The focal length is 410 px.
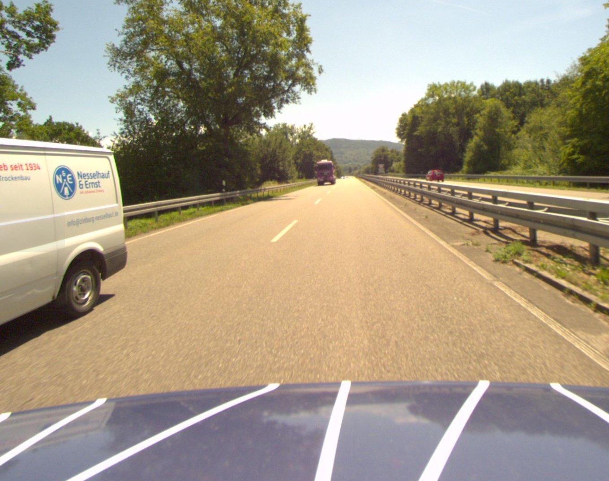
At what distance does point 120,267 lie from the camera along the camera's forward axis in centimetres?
579

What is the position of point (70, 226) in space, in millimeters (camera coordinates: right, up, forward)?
(-2524, 186, 4798)

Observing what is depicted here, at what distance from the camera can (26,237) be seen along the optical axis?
165 inches

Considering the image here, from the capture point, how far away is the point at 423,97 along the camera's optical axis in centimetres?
6862

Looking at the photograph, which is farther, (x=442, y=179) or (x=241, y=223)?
(x=442, y=179)

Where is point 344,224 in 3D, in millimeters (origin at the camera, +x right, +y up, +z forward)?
(1334, 531, 12928)

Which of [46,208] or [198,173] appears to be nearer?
[46,208]

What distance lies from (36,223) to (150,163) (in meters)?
21.7

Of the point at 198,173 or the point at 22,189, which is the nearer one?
the point at 22,189

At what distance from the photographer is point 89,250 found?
5.12 m

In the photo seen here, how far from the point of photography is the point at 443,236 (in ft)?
32.3

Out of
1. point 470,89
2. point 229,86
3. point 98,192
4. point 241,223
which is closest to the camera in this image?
point 98,192

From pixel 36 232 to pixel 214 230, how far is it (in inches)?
342

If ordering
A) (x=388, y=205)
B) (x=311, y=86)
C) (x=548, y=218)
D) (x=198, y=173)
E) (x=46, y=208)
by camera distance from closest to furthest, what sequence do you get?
(x=46, y=208), (x=548, y=218), (x=388, y=205), (x=198, y=173), (x=311, y=86)

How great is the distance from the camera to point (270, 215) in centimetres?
1688

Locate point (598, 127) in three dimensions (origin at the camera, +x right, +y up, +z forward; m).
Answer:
(20.86, 7.83, 26.04)

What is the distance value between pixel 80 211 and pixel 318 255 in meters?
4.54

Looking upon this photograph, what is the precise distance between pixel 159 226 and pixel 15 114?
1841cm

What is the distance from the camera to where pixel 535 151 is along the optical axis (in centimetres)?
4497

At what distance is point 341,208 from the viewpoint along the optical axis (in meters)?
18.5

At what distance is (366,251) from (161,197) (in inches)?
738

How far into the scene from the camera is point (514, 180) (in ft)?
116

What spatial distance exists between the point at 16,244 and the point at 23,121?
27750mm
